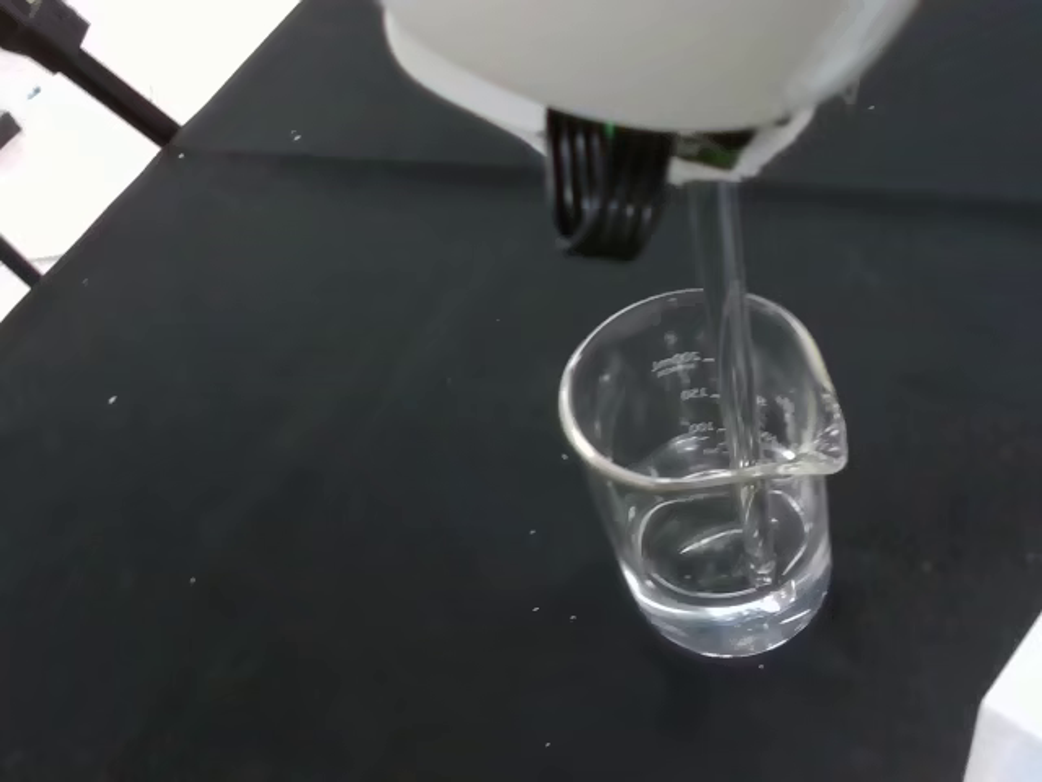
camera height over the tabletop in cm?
29 cm
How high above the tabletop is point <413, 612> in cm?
0 cm
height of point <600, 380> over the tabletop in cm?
8 cm
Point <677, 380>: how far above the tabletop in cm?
6 cm
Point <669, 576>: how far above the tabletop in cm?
5 cm
